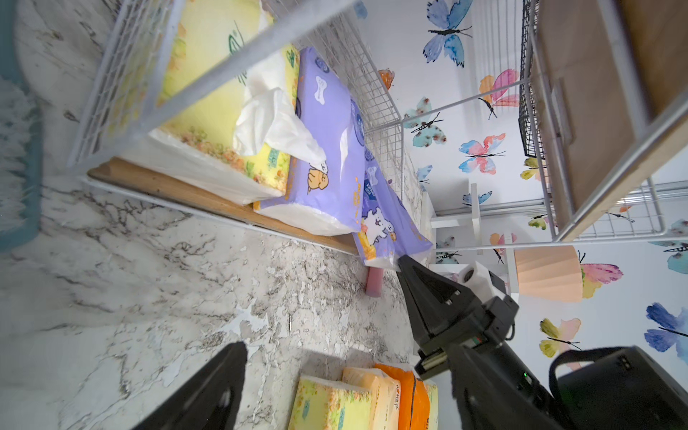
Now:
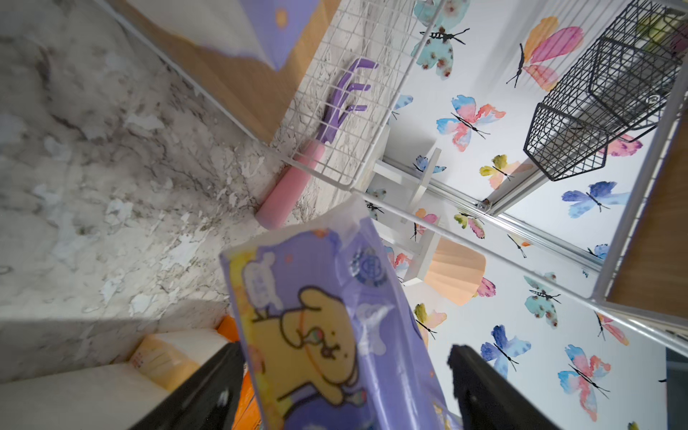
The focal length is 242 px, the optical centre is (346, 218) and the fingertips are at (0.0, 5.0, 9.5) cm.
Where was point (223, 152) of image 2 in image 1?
[343, 267]
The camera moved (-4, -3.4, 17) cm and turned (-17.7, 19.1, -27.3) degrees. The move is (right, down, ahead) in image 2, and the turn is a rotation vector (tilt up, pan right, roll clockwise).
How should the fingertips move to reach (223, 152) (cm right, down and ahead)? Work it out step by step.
Same point in image 1: (343, 267)
Lens distortion: small, but non-square pixels can throw off triangulation
Estimated depth ~ 15.5 cm
Right of the camera ~ -8.0 cm
Down from the camera ~ -4.0 cm
From the fingertips = (right, down, depth) - fingertips = (-8.0, -4.0, 15.5) - (0.0, 5.0, 9.5) = (-8.0, -9.0, 6.0) cm
Between the fingers? no
